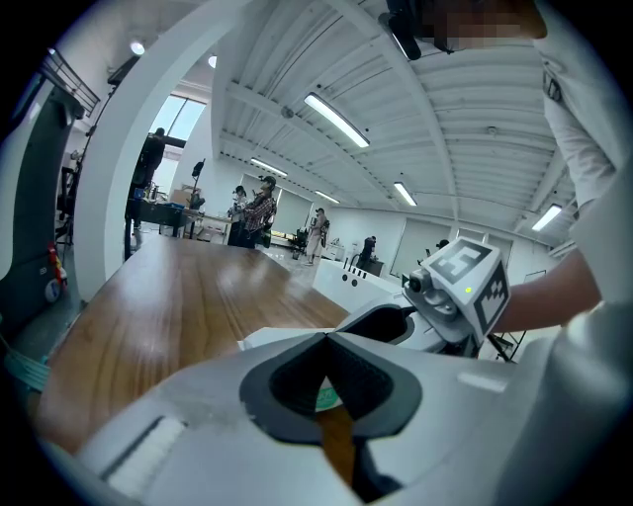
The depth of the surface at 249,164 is 4.50 m.
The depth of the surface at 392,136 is 1.91 m.
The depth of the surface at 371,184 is 3.42 m.
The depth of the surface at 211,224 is 4.53 m.
